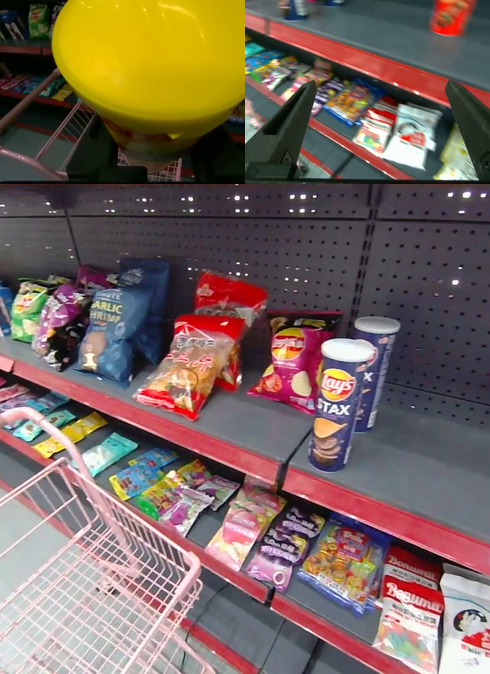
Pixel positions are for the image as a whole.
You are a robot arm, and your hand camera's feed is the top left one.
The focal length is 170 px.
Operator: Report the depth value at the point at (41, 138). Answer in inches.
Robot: 62.9
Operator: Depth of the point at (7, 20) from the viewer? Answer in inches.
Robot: 39.9
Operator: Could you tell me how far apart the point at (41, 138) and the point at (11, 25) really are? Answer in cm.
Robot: 99.9
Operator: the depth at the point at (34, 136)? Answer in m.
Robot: 1.640
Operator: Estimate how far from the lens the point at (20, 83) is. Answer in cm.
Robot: 138.2
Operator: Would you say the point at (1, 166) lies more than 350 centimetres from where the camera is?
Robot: no
